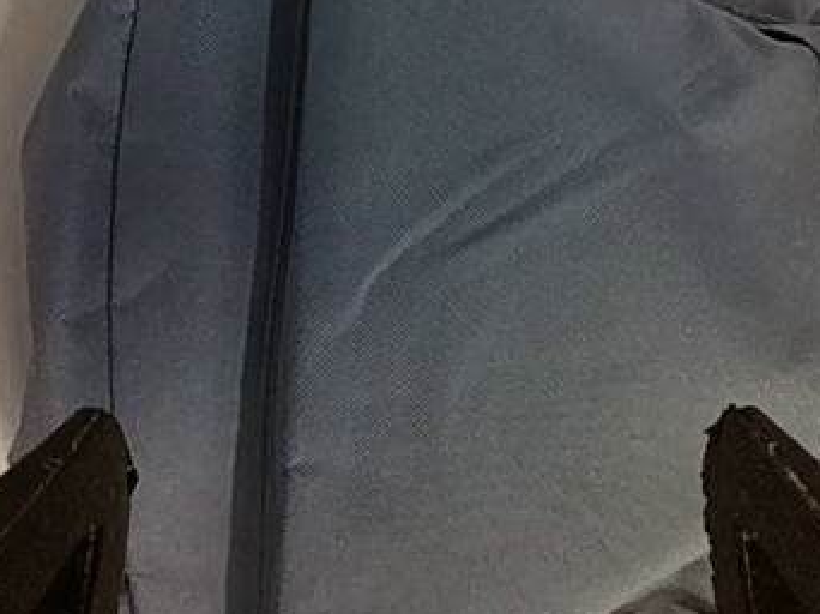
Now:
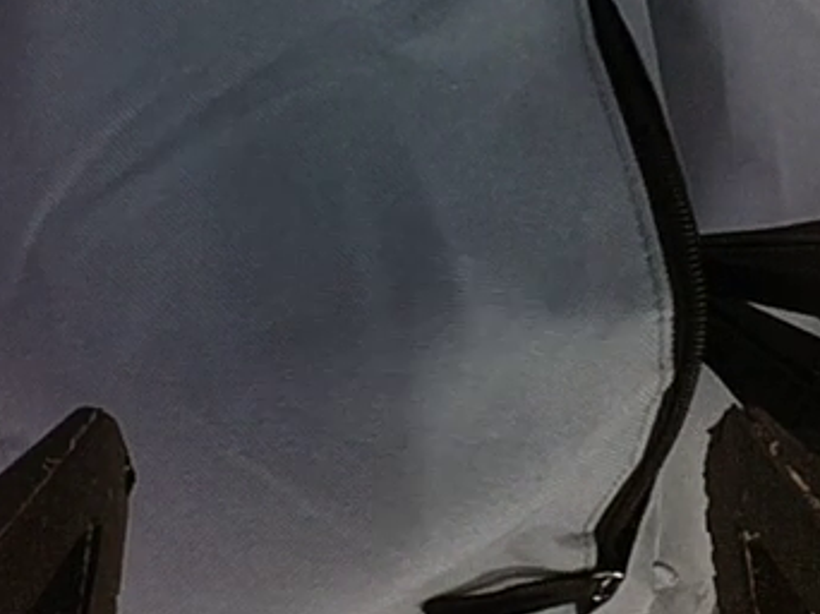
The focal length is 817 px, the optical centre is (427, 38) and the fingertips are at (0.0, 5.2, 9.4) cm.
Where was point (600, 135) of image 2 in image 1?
out of view
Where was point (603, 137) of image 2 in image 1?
out of view
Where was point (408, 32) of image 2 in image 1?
[703, 115]
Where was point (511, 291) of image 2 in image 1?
[766, 340]
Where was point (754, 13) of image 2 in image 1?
out of view
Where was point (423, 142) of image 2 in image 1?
[712, 213]
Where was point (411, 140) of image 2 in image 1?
[704, 210]
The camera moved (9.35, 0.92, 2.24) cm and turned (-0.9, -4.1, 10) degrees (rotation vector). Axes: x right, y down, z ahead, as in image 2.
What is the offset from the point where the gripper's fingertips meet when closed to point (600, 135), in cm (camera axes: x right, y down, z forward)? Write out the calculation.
Match in image 1: out of view, so can't triangulate
Depth ≈ 17.1 cm
Right of the camera = (x − centre x) × depth ÷ focal length = (600 − 427) × 17.1 ÷ 817 = 3.6 cm
Down from the camera = (y − centre y) × depth ÷ focal length = (135 − 38) × 17.1 ÷ 817 = 2.0 cm
From the fingertips = (right, down, depth) − fingertips = (3.6, 2.0, 17.1) − (0.0, 5.2, 9.4) = (3.6, -3.2, 7.7) cm
Would the fingertips close on that exact spot? no
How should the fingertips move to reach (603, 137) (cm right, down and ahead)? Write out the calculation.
Match in image 1: out of view, so can't triangulate
Depth ≈ 17.0 cm
Right of the camera = (x − centre x) × depth ÷ focal length = (603 − 427) × 17.0 ÷ 817 = 3.7 cm
Down from the camera = (y − centre y) × depth ÷ focal length = (137 − 38) × 17.0 ÷ 817 = 2.1 cm
From the fingertips = (right, down, depth) − fingertips = (3.7, 2.1, 17.0) − (0.0, 5.2, 9.4) = (3.7, -3.1, 7.6) cm
Would the fingertips close on that exact spot? no
